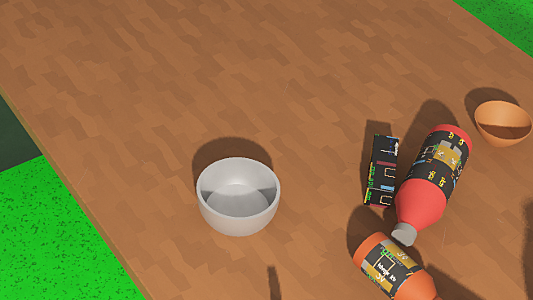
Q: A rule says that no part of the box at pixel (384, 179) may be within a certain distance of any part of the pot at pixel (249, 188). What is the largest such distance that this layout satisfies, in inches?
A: 4.7 in.
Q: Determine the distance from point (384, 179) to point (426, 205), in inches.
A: 3.1 in.
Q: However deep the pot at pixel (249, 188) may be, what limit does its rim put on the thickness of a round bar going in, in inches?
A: 4.0 in.
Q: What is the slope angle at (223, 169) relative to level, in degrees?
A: 86°.
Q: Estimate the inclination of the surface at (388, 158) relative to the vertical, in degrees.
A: 90°.
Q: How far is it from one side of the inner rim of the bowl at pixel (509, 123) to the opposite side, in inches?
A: 3.2 in.
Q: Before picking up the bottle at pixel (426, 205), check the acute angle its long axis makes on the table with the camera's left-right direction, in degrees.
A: 64°.
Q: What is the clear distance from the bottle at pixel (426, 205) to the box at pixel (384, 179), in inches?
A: 0.2 in.
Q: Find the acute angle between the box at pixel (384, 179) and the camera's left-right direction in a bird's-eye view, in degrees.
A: 80°.
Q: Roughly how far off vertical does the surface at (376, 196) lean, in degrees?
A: 0°.
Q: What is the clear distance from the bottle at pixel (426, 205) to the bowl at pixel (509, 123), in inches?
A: 1.6 in.
